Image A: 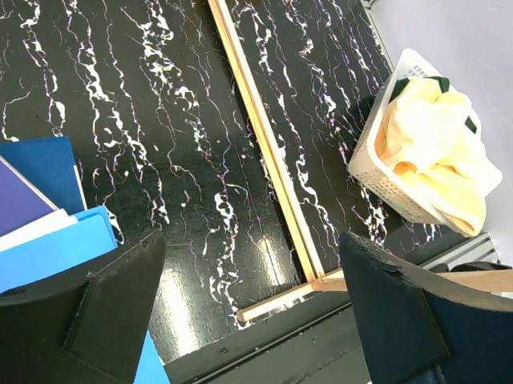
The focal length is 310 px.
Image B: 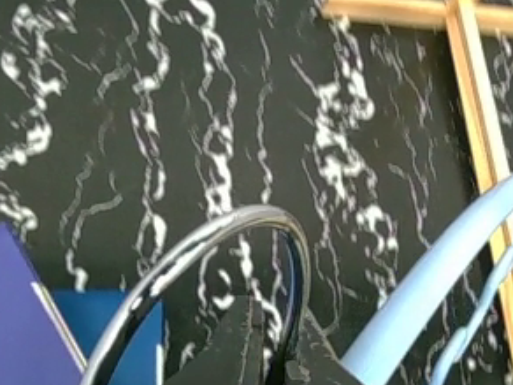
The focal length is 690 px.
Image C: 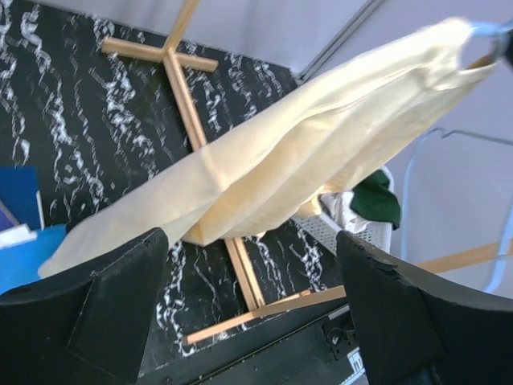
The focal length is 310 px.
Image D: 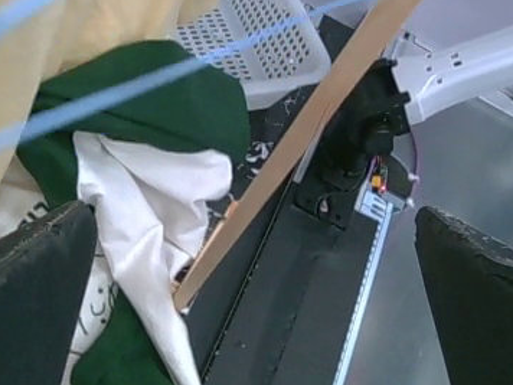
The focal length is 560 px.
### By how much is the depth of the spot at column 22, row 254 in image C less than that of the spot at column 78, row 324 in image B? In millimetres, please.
102 millimetres.

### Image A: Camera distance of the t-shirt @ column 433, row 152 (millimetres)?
549 millimetres.

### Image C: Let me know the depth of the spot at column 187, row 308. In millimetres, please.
499 millimetres.

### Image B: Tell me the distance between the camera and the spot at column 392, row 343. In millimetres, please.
152 millimetres.

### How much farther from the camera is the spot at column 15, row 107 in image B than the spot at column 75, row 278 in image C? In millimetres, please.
492 millimetres.

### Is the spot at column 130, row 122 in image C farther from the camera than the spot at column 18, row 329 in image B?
Yep.

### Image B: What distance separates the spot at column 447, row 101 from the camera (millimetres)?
660 millimetres.

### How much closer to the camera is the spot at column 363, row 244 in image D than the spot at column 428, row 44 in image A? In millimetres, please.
148 millimetres.

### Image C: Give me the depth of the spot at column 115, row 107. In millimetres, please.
595 millimetres.

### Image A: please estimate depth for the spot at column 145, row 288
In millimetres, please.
120 millimetres.

